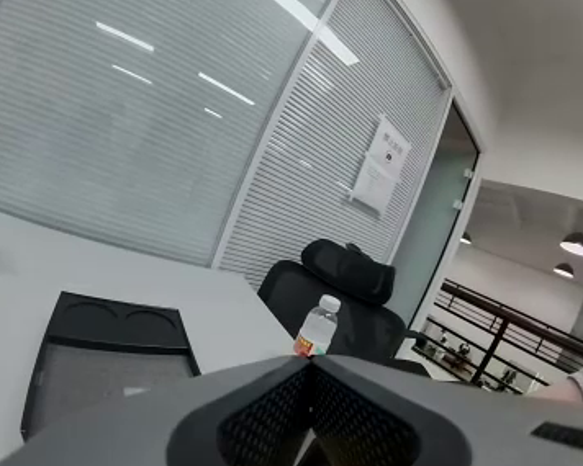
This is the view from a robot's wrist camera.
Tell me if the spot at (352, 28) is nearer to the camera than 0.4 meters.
No.

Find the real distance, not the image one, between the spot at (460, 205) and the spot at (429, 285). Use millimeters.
845 millimeters.

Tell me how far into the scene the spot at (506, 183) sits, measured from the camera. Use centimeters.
195 centimeters.

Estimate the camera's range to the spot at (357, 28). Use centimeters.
100 centimeters.

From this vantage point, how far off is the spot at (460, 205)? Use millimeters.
2085 millimeters.

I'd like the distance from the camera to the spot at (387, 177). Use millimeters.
1355 millimeters.

